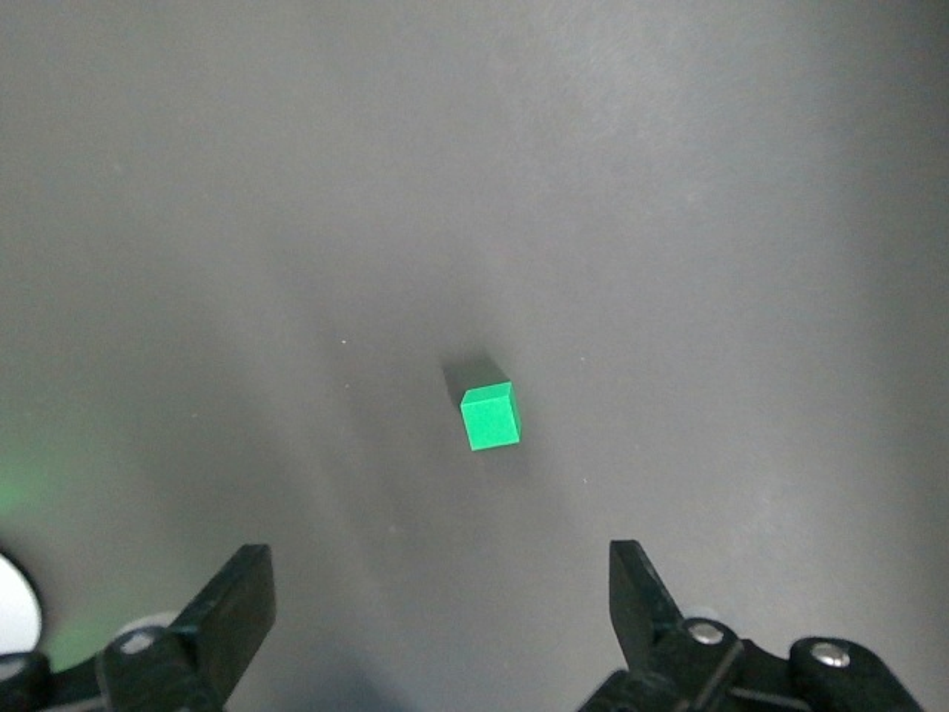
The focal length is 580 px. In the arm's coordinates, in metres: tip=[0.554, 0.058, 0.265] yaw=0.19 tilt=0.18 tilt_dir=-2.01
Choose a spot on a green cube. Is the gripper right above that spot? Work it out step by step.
Green cube: at (490, 407)
Where the gripper would land: (502, 361)
Error right in the picture: about -0.008 m
Error up in the picture: about -0.025 m
Picture right, in the arm's axes = (cos(yaw), sin(yaw)) = (cos(0.19), sin(0.19)) = (0.982, 0.189)
Picture up, in the arm's axes = (-sin(yaw), cos(yaw)) = (-0.189, 0.982)
Move = error right * picture right + error up * picture up = -0.008 * (0.982, 0.189) + (-0.025) * (-0.189, 0.982) = (-0.003, -0.026) m
New position = tip + move = (0.554, 0.058) + (-0.003, -0.026) = (0.551, 0.032) m
Length of the move = sqrt((-0.003)^2 + (-0.026)^2) = 0.026 m
Lined up (within 0.02 m)? 0.026 >= 0.02, so no
